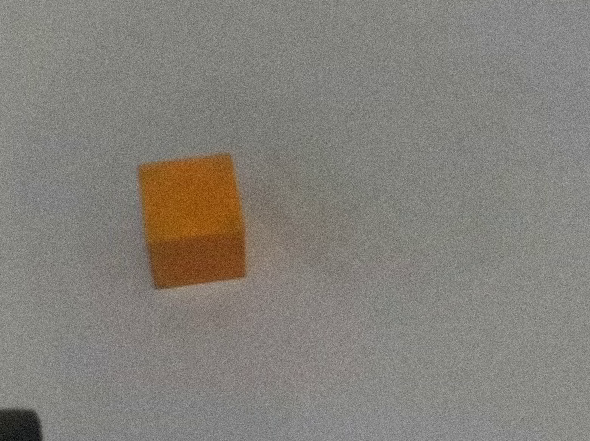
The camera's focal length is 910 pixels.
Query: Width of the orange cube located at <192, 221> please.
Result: 3.8 cm
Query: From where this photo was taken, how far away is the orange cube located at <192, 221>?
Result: 36.0 cm
